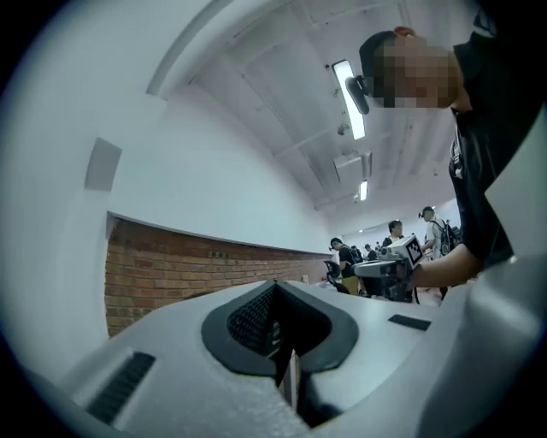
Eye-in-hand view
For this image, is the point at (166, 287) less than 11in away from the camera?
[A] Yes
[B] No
B
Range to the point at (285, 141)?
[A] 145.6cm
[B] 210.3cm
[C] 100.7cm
B
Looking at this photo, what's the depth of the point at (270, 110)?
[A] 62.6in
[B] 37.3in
A
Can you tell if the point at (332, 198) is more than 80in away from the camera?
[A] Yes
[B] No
A
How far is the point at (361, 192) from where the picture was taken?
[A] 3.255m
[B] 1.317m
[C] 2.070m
A
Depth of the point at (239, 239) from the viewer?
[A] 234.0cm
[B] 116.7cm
B
